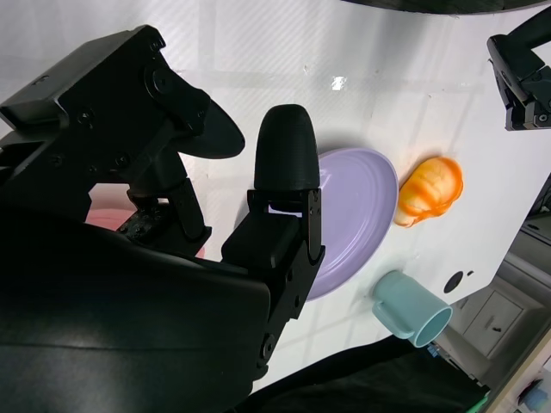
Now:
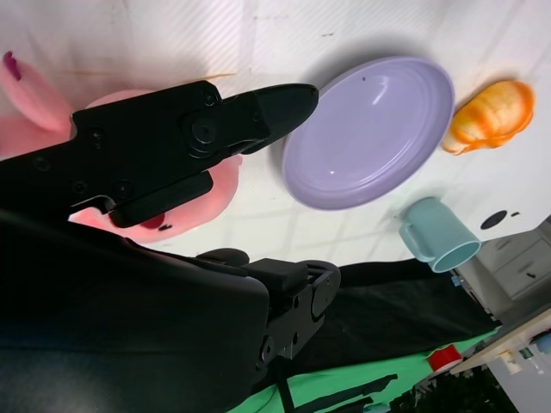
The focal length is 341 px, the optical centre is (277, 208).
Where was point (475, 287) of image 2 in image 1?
[452, 353]
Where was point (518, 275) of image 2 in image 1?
[486, 332]
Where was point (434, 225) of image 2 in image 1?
[404, 298]
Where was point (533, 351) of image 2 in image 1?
[524, 411]
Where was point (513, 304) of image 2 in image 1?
[490, 363]
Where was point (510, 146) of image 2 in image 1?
[451, 212]
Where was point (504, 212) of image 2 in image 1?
[461, 273]
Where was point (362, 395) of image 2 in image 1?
out of view
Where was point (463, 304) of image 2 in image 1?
[447, 374]
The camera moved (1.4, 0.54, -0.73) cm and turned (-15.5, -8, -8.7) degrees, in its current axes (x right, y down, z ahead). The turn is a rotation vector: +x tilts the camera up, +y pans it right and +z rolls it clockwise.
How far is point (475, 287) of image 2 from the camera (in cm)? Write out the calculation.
Same point in image 1: (452, 353)
Lens distortion: small
With the camera's turn undone = (452, 353) rotated by (15.5, 8, 8.7) degrees = (481, 288)
Shift in x = 481 - 475 = 6 px, too small to triangulate
Depth ≈ 198.2 cm
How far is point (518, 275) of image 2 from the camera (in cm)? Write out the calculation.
Same point in image 1: (486, 332)
Lens distortion: small
With the camera's turn undone = (486, 332) rotated by (15.5, 8, 8.7) degrees = (523, 275)
Shift in x = 523 - 518 = 5 px, too small to triangulate
Depth ≈ 178.3 cm
